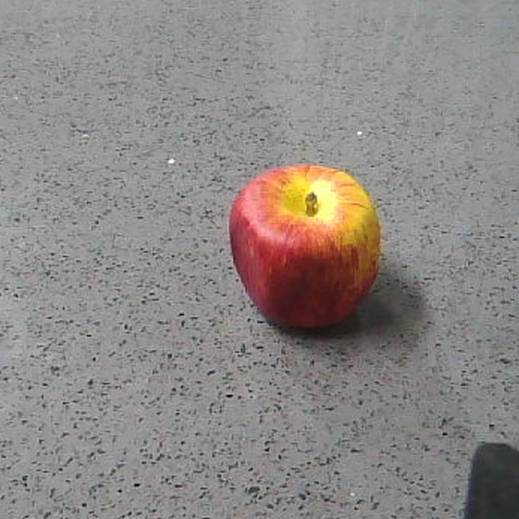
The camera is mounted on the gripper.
The apple at (302, 223) has a depth from the camera of 31.9 cm.
To grasp the apple at (302, 223), the gripper must open about 6.8 cm.
